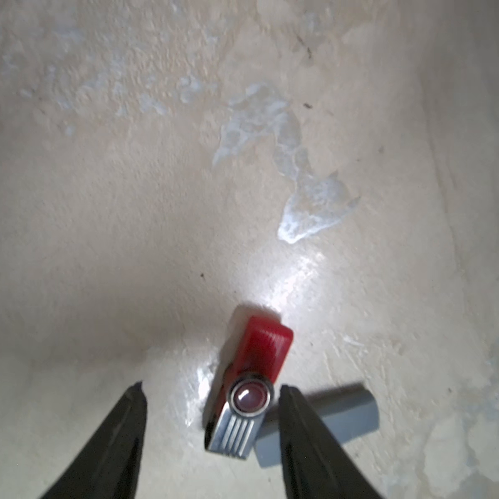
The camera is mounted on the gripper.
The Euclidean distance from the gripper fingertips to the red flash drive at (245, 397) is 13 mm.
